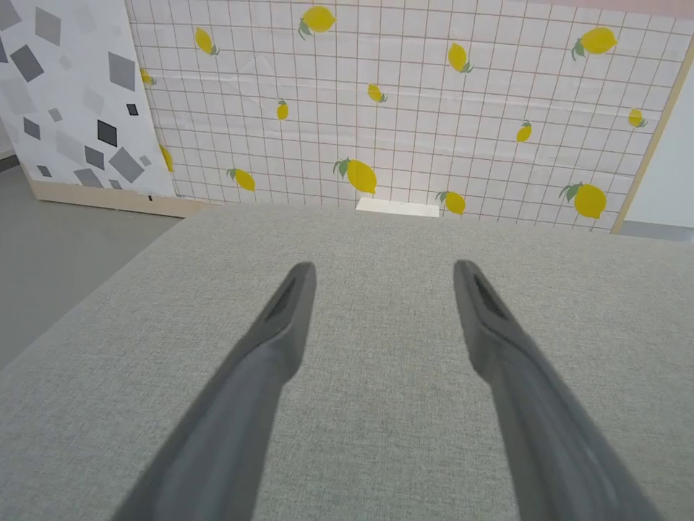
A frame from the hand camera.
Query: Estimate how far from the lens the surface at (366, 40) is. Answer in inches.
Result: Looks like 29.1in.
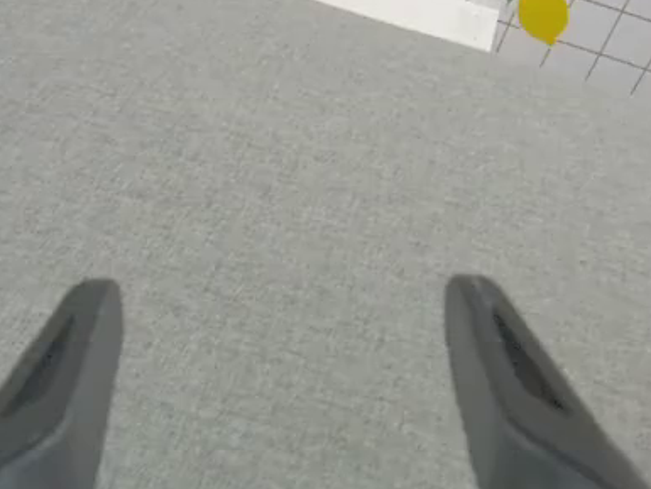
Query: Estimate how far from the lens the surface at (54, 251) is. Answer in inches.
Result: Looks like 9.3in.
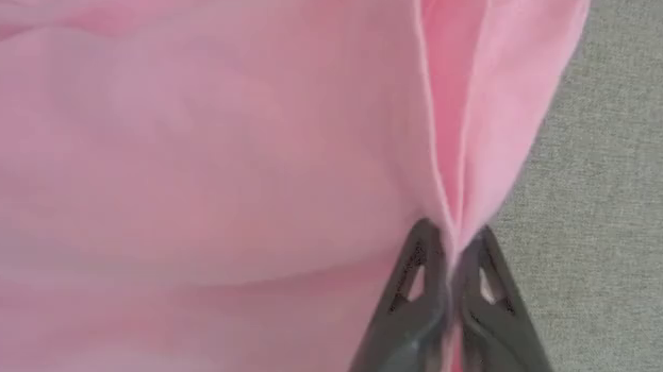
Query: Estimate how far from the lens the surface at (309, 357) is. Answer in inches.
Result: Looks like 6.0in.
